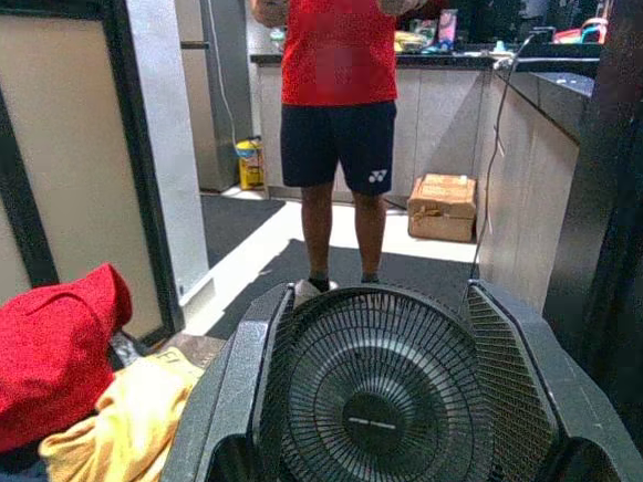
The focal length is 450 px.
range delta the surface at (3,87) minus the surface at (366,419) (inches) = 13.7
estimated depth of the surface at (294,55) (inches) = 46.8
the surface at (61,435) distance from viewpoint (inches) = 13.8
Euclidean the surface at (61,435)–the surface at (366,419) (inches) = 12.9
